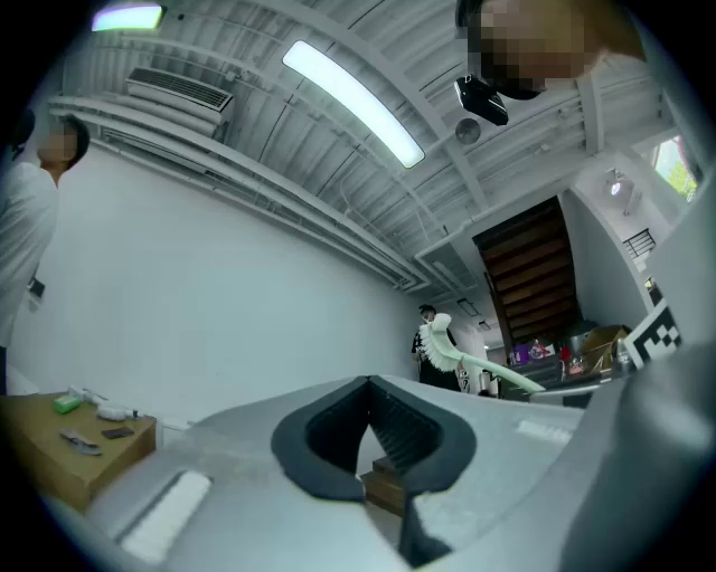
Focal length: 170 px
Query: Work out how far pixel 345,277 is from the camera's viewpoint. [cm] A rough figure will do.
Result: approx. 206 cm
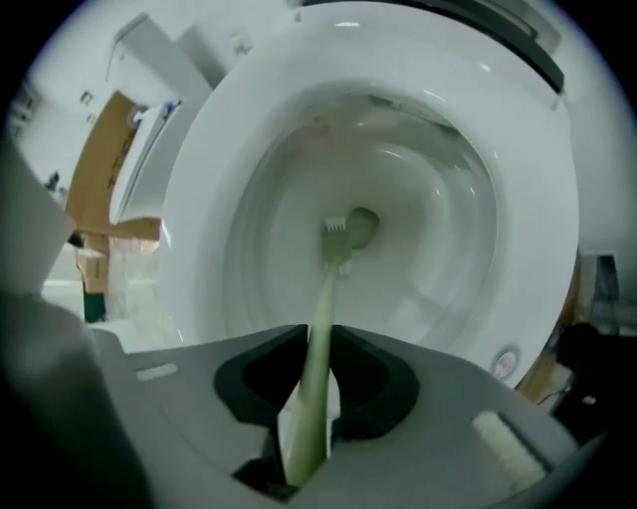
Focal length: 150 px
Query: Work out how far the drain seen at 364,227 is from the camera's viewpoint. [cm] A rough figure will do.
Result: approx. 33 cm
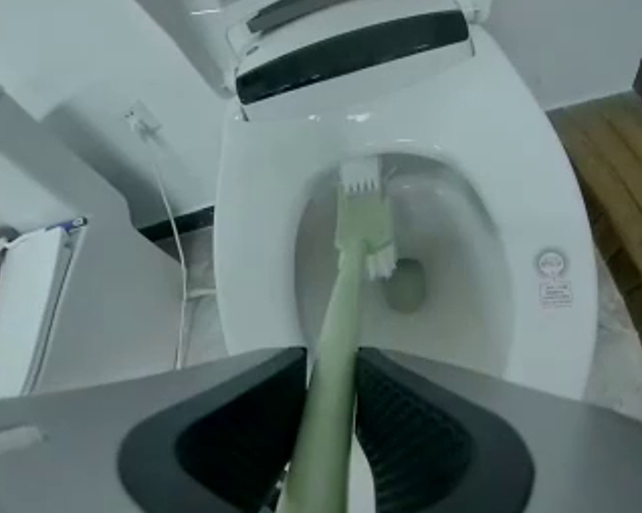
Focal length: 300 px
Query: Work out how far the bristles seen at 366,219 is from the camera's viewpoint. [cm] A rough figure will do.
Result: approx. 22 cm
